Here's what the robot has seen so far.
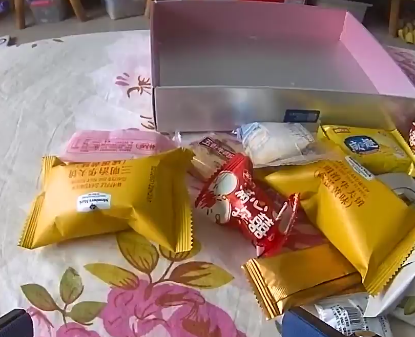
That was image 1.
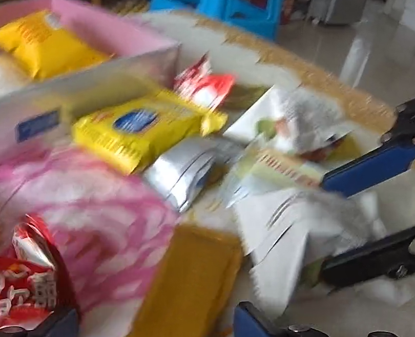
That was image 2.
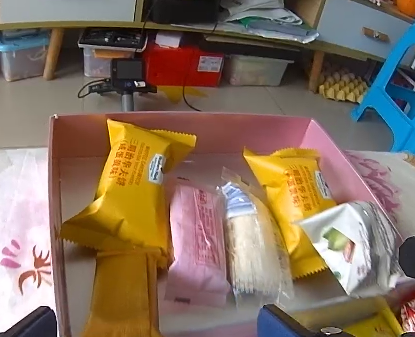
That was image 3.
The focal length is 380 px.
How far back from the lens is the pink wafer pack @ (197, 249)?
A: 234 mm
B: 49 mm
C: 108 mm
A: 234 mm
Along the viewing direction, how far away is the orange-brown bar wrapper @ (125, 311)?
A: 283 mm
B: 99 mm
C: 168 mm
C: 168 mm
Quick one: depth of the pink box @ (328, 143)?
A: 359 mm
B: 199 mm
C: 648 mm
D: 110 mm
A: 359 mm
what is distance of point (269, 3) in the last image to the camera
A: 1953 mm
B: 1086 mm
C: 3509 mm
B: 1086 mm
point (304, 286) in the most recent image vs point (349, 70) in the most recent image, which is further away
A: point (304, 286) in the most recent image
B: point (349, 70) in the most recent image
B: point (349, 70) in the most recent image
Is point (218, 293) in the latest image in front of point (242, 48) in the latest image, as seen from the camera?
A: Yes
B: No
A: Yes
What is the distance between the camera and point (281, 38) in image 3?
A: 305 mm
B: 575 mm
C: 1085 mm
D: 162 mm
C: 1085 mm
